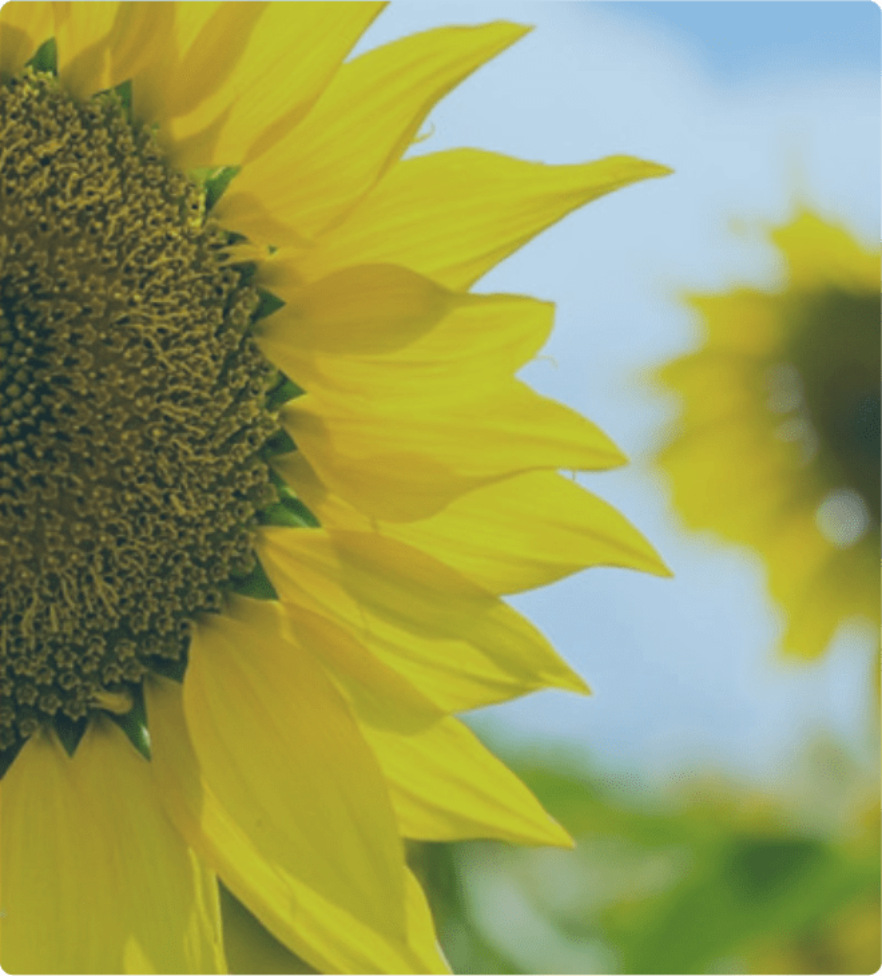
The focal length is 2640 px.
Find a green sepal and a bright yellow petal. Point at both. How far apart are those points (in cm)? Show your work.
Green sepal: at (136, 722), depth: about 55.3 cm
Bright yellow petal: at (463, 211), depth: about 52.2 cm
Difference across the image: about 12.4 cm
Depth difference = 55.3 - 52.2 = 3.1 cm
Straight-line distance = sqrt(difference across the image^2 + depth difference^2) = sqrt(12.4^2 + 3.1^2) = 12.8 cm
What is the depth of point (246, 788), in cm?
54.2
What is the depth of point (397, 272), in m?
0.52
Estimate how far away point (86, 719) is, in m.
0.55
